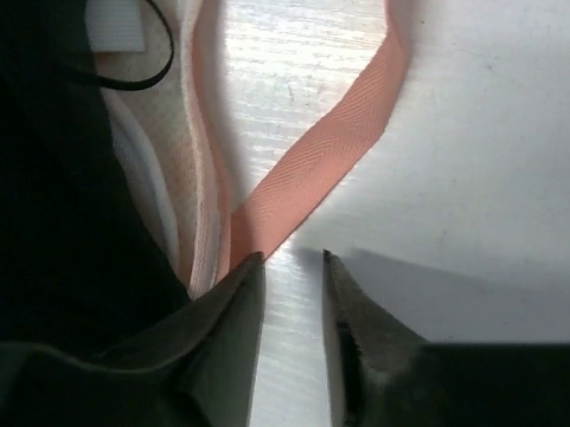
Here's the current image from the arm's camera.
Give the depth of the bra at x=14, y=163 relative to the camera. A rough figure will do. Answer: 15 cm.
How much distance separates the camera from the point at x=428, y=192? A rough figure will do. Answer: 14 cm.
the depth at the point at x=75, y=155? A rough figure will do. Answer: 15 cm.
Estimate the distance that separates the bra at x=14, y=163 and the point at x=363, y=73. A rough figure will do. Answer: 12 cm.
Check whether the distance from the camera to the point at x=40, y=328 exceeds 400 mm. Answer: Nope.
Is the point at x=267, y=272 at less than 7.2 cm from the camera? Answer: Nope.
